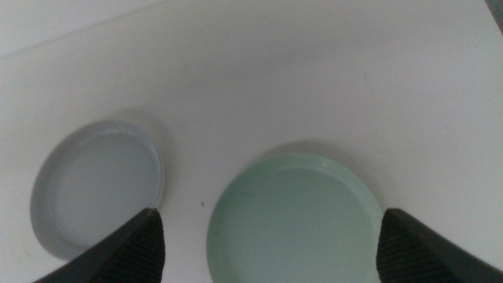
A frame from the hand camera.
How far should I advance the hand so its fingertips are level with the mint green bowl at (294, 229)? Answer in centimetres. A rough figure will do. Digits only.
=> 22
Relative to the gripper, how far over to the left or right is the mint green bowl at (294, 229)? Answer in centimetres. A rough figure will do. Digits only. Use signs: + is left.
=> -4
